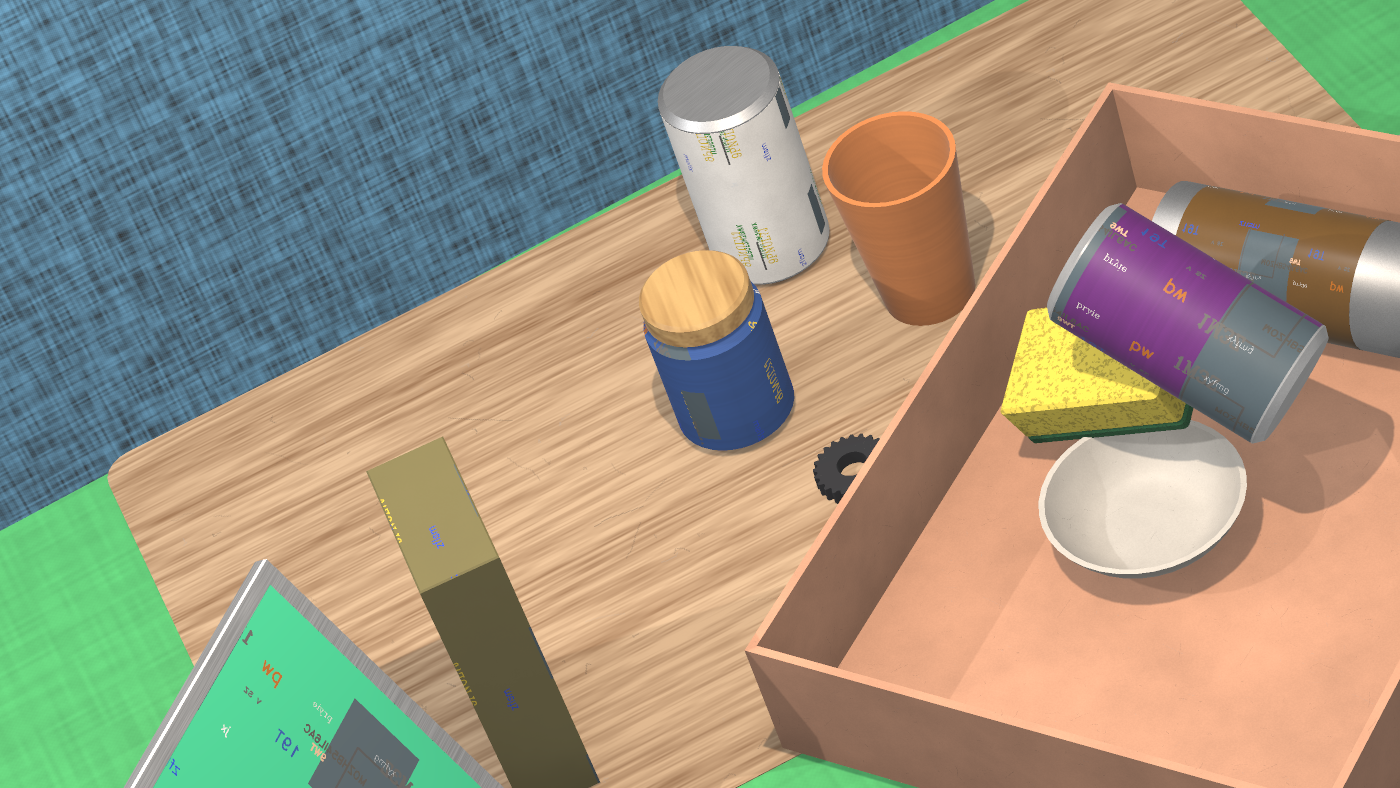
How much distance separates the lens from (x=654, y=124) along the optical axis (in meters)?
2.505

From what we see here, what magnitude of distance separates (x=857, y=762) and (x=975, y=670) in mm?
76

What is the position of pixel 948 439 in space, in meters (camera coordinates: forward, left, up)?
(1.992, -0.125, -0.023)

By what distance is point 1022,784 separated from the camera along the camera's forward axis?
6.002 feet

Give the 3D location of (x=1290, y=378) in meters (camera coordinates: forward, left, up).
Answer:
(1.860, -0.277, 0.007)

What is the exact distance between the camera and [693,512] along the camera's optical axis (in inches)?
80.42

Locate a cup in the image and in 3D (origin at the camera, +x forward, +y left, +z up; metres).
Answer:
(905, 212), at (2.021, -0.105, 0.093)

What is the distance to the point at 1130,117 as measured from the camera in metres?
2.078

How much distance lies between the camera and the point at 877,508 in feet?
6.372

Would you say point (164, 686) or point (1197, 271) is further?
point (164, 686)

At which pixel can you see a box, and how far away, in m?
(480, 619), 1.836 m

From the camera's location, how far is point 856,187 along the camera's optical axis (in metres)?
2.077

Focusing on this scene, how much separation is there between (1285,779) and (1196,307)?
0.741 feet

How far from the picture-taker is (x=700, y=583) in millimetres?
2007

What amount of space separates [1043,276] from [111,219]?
0.620m

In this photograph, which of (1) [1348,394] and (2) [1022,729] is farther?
(1) [1348,394]

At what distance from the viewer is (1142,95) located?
206.0 cm

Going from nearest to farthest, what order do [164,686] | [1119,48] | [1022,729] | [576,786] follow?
[1022,729], [576,786], [164,686], [1119,48]

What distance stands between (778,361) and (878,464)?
0.436ft
